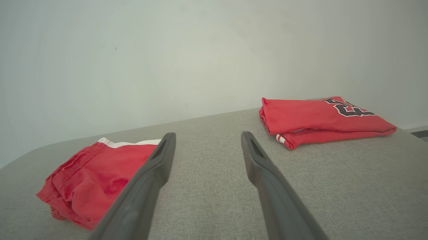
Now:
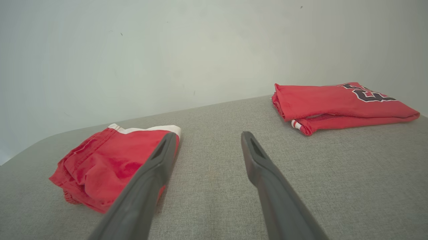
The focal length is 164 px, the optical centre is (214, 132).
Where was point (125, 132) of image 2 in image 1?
[114, 147]
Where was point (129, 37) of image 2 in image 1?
[122, 50]
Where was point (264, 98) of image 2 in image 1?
[252, 111]
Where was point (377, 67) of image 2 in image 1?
[359, 80]
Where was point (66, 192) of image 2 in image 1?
[53, 208]
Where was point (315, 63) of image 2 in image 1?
[301, 77]
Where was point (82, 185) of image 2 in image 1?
[69, 202]
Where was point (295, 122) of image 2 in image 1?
[280, 136]
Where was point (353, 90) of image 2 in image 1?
[334, 105]
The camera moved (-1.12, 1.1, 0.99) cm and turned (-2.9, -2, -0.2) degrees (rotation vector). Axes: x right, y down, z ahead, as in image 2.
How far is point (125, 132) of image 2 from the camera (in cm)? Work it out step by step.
Match in image 1: (114, 147)
Lens distortion: small
With the camera's turn undone = (114, 147) rotated by (2.9, 2, 0.2) degrees = (122, 138)
Parallax in y = 138 - 132 = 6 px, too small to triangulate
Depth ≈ 31.1 cm
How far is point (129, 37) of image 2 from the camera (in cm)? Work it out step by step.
Match in image 1: (122, 50)
Lens distortion: small
With the camera's turn undone = (122, 50) rotated by (2.9, 2, 0.2) degrees = (127, 41)
Parallax in y = 41 - 37 = 4 px, too small to triangulate
Depth ≈ 55.5 cm
